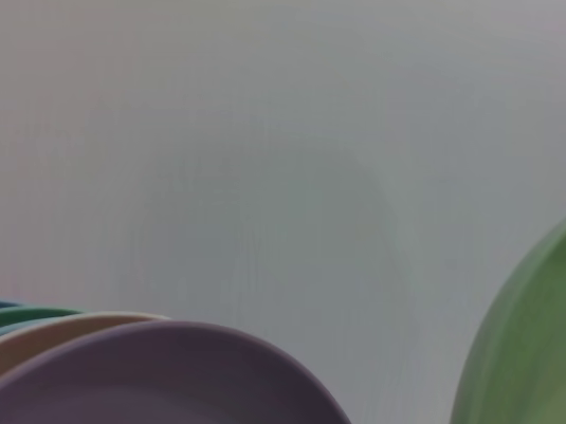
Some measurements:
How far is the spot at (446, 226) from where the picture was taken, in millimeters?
481 mm

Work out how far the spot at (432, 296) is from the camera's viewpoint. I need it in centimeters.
46.8 cm

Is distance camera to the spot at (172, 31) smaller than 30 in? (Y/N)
Y

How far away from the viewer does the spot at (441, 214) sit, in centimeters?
48.1 cm

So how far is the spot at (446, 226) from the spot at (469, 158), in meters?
0.058 m

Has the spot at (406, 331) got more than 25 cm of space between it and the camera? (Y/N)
Y

